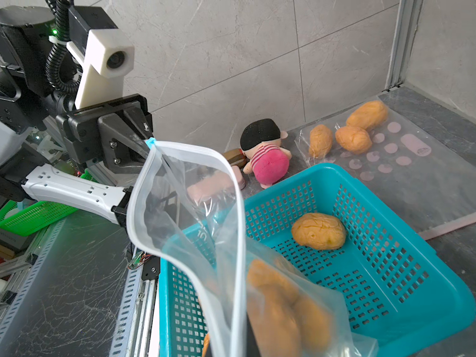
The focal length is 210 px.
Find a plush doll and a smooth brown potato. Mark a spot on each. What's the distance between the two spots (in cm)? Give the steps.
Plush doll: at (269, 158), depth: about 51.3 cm
Smooth brown potato: at (320, 137), depth: about 52.1 cm
Gap in the image plane: about 13.5 cm
Depth gap = 52.1 - 51.3 = 0.8 cm
Total distance = sqrt(gap in the image plane^2 + depth gap^2) = sqrt(13.5^2 + 0.8^2) = 13.5 cm
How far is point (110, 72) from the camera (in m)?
0.199
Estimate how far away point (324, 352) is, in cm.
22.7
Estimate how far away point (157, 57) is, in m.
0.574
